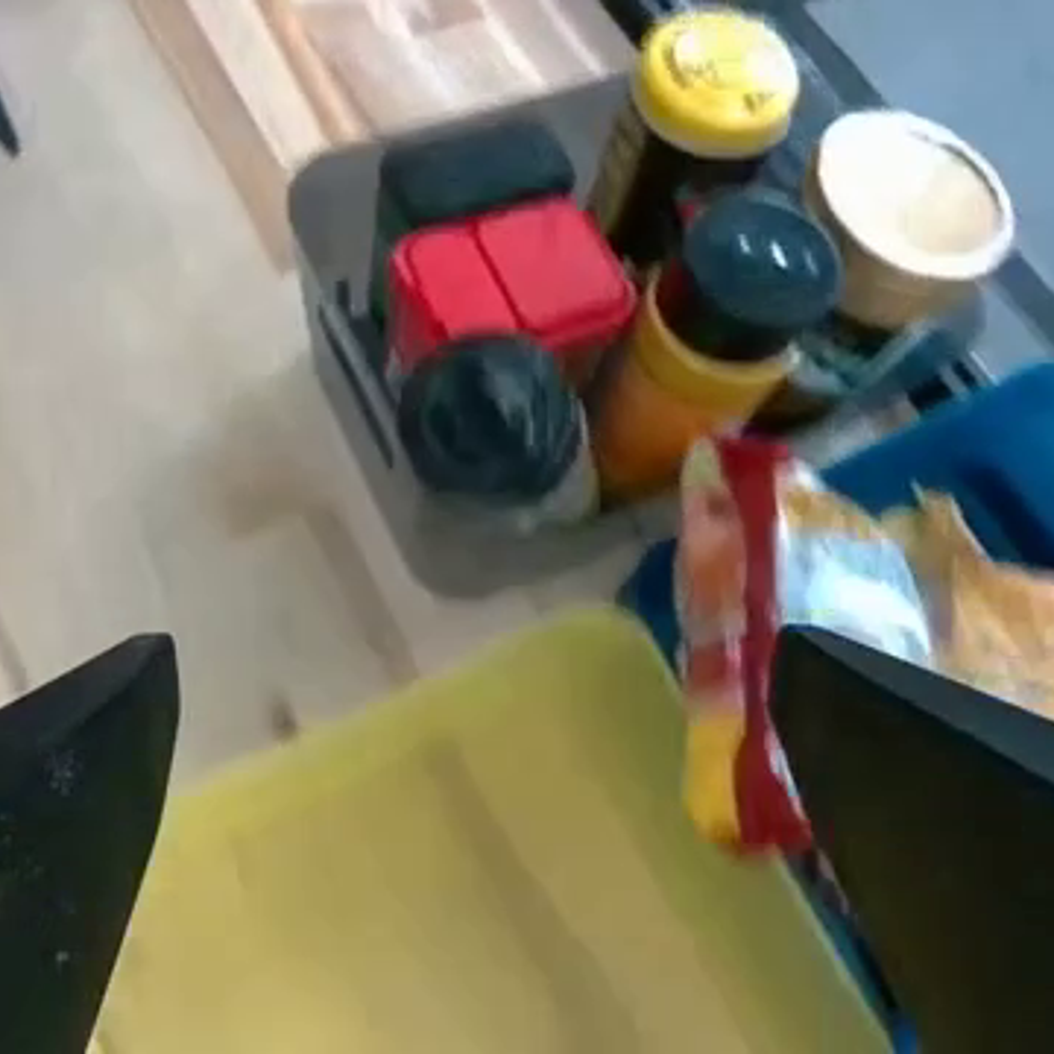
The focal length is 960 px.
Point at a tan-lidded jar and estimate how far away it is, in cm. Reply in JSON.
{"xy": [903, 191], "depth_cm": 27.1}
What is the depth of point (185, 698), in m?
0.307
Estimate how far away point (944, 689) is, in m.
0.087
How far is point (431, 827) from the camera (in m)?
0.298
